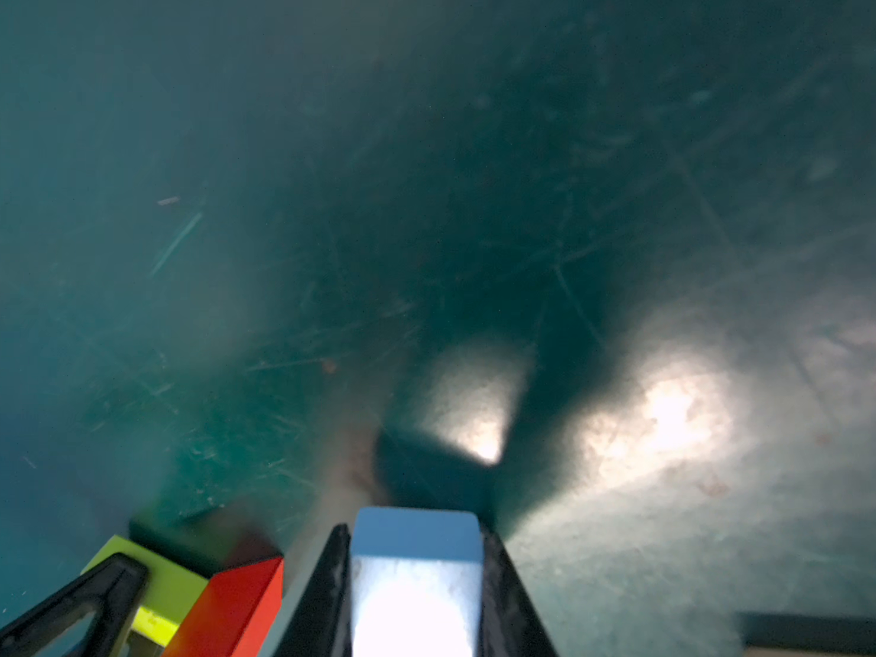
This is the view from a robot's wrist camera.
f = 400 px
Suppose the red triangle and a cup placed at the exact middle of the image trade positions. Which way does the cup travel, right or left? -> left
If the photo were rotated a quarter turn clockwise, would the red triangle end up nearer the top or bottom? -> top
